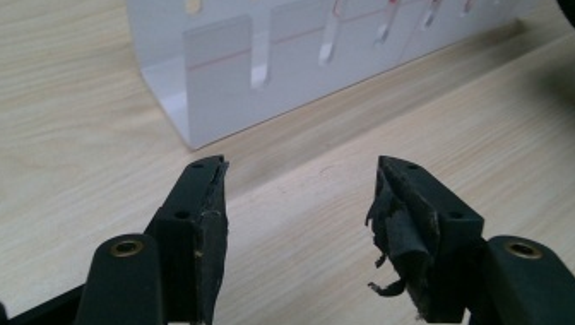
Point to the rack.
(250,65)
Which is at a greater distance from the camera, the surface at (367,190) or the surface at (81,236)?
The surface at (367,190).
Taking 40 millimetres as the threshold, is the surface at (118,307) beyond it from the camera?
Yes.
